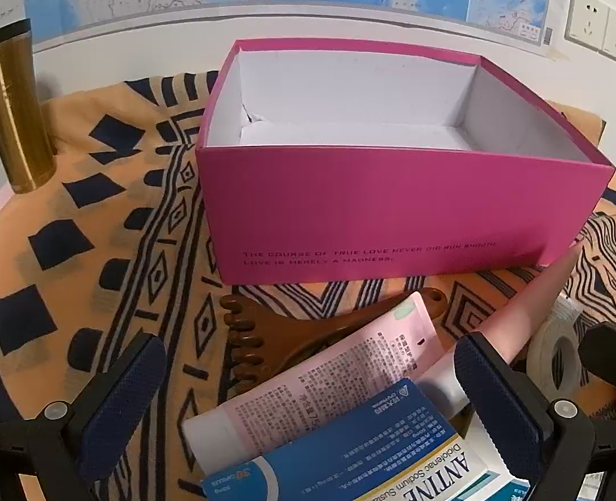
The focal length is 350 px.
What is the distance between the spot at <307, 387> and the spot at <434, 317>, measured point to point, in cm? A rough figure will do. Format: JSON
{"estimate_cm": 10}
what's the gap in depth from the spot at <434, 317> to the spot at <31, 82>
[cm] A rough figure will do. Format: JSON
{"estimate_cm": 5}
what is distance of the spot at <29, 332> to the camera
[cm] A rough figure will do. Format: JSON
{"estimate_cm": 19}
At what distance from the camera does the spot at <99, 89> appear, in cm? A rough figure will do. Format: JSON
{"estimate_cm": 37}
Camera-to-spot at <167, 246> range, in cm? A rough figure will do. Format: JSON
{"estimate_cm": 26}
Which sits in front relative to the camera, the spot at <327, 323> or the spot at <307, 387>? Format: JSON
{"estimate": "spot at <307, 387>"}
How much distance lies between the spot at <29, 332> and the spot at <31, 82>, point to point, in cm? A rough figure will do. Format: JSON
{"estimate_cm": 28}
